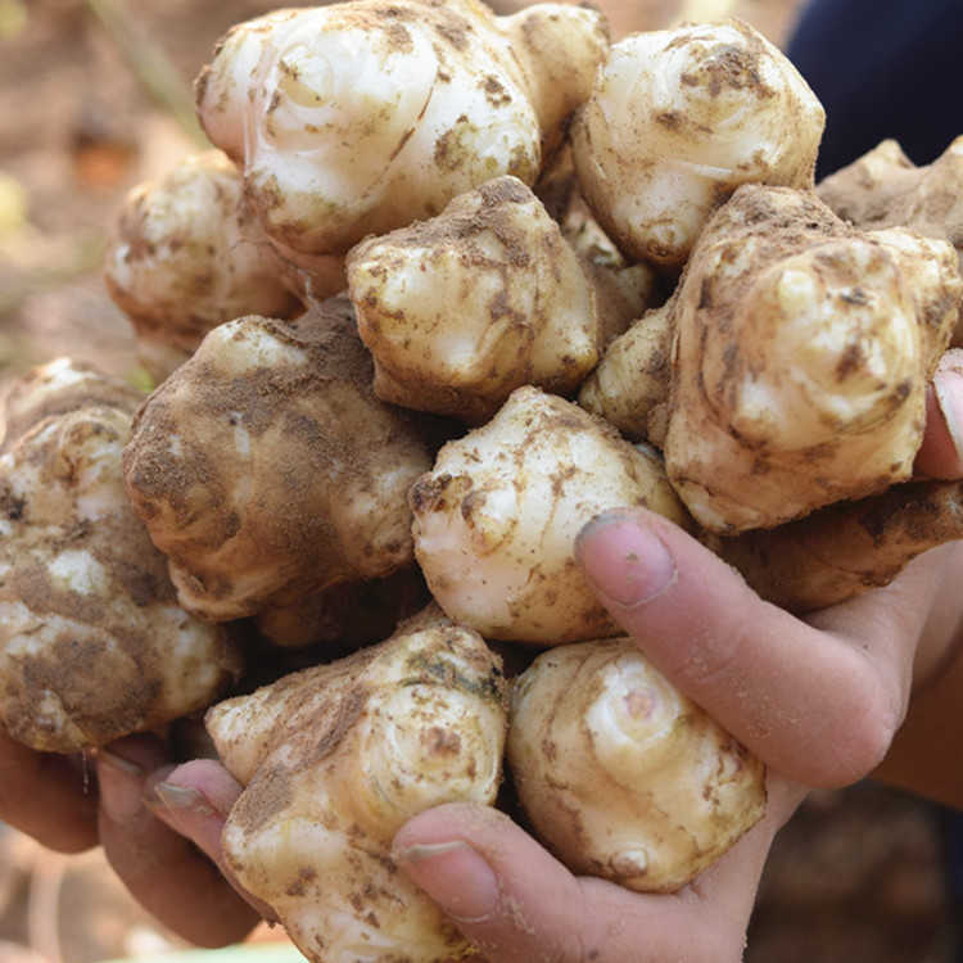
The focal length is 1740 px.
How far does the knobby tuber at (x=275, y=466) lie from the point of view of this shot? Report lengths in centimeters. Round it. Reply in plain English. The knobby tuber at (x=275, y=466) lies at roughly 29 cm from the camera.
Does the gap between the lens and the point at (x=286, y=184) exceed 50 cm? nope
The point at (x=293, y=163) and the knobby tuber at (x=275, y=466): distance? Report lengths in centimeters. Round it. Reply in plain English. The estimated distance from the knobby tuber at (x=275, y=466) to the point at (x=293, y=163) is 5 cm.
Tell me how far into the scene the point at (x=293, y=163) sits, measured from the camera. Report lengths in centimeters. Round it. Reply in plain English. The distance between the camera and the point at (x=293, y=163) comes out to 29 cm.
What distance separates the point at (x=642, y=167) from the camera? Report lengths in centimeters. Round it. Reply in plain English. From the viewpoint of this photo, the point at (x=642, y=167) is 29 cm away.
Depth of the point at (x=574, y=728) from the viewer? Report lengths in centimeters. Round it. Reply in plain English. In camera coordinates, the point at (x=574, y=728) has a depth of 26 cm.
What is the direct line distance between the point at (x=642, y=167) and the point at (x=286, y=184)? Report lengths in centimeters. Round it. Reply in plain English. From the point at (x=642, y=167) to the point at (x=286, y=184) it is 6 cm.
